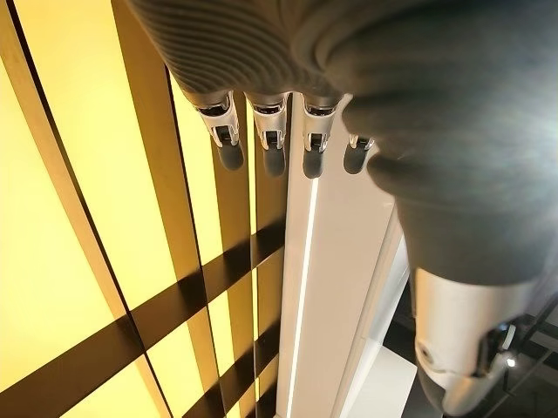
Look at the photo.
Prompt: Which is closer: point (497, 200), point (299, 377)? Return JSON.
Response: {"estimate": "point (497, 200)"}

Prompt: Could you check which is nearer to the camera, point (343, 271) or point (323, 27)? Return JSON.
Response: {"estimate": "point (323, 27)"}

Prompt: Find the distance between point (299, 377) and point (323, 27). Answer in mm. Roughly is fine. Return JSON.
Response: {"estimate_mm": 1469}

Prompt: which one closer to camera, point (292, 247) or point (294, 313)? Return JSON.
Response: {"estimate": "point (292, 247)"}

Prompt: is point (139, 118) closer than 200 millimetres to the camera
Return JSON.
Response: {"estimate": false}

